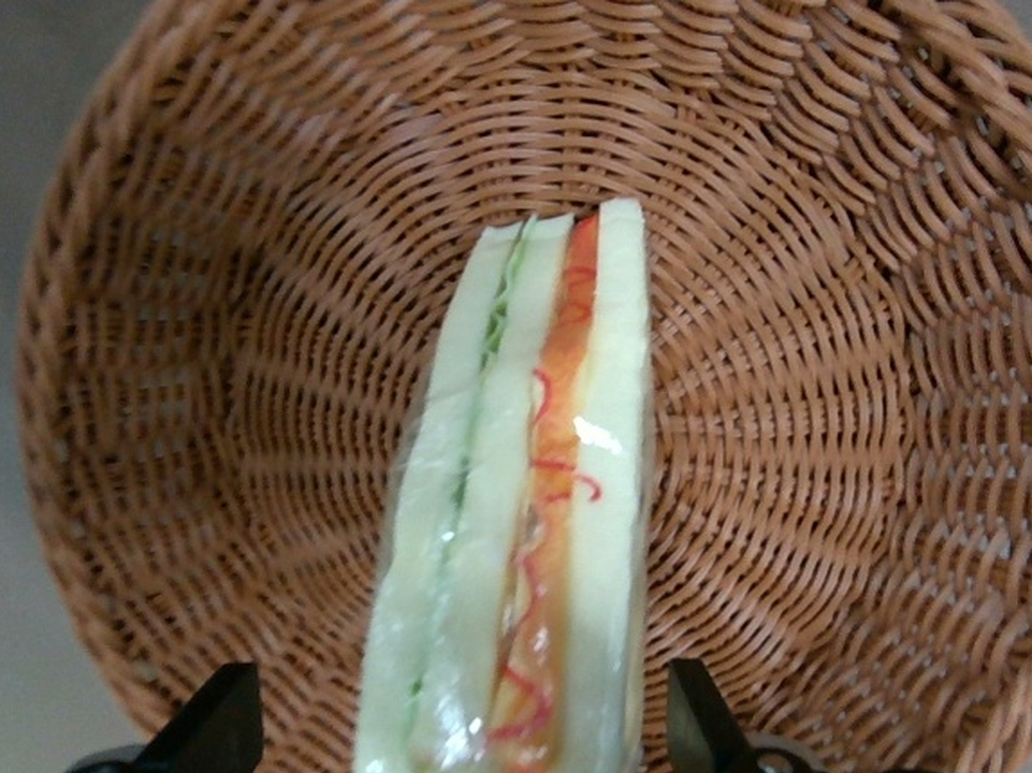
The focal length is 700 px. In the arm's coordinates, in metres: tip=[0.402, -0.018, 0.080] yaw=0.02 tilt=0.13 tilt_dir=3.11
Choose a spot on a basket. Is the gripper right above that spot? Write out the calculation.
Basket: pixel (876, 187)
Where the gripper would land: (503, 663)
Error right in the picture: about 0.094 m
Error up in the picture: about 0.114 m
Picture right, in the arm's axes = (cos(yaw), sin(yaw)) = (cos(0.02), sin(0.02)) = (1.000, 0.020)
Picture up, in the arm's axes = (-sin(yaw), cos(yaw)) = (-0.020, 1.000)
Move = error right * picture right + error up * picture up = 0.094 * (1.000, 0.020) + 0.114 * (-0.020, 1.000) = (0.092, 0.116) m
Goal = tip + move = (0.402, -0.018) + (0.092, 0.116) = (0.494, 0.098) m
Distance to move = sqrt(0.092^2 + 0.116^2) = 0.148 m
Lined up (within 0.02 m)? 0.148 >= 0.02, so no
